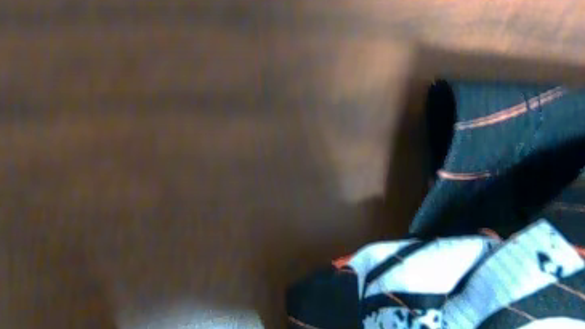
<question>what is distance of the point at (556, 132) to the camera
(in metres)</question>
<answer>0.111m.</answer>
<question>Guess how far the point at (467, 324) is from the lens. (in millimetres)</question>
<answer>92mm.</answer>
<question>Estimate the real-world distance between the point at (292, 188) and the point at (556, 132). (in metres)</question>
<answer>0.056m.</answer>
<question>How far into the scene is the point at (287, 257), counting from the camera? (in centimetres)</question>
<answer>10.3cm.</answer>
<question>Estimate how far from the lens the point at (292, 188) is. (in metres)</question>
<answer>0.101m.</answer>
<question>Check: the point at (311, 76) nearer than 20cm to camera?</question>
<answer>Yep.</answer>
